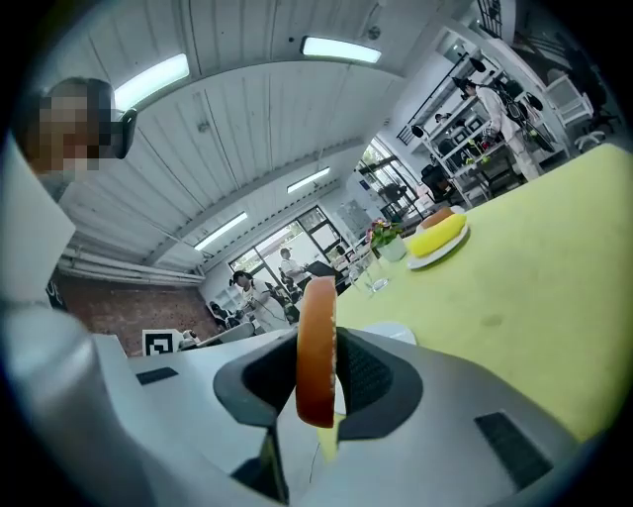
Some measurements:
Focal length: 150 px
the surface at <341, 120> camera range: 2.3 m
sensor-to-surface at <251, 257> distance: 4.0 m
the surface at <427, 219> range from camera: 2.1 m
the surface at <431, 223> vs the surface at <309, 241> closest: the surface at <431, 223>
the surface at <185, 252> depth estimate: 2.6 m
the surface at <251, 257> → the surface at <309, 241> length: 1.7 m
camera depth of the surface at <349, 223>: 4.4 m
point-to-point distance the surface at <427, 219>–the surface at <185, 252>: 4.8 m
